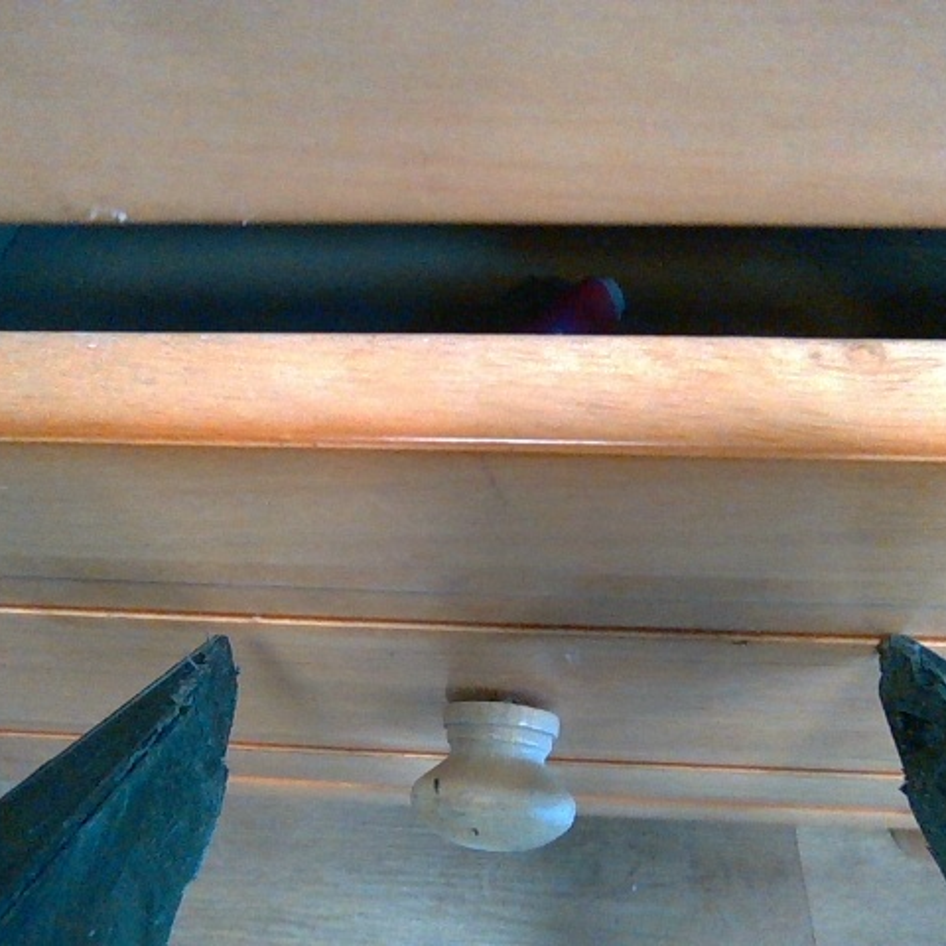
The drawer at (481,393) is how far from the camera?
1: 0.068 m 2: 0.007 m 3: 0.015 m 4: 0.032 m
1
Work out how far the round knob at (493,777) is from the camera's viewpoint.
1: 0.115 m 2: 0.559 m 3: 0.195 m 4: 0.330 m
1
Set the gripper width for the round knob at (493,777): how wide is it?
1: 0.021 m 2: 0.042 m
1
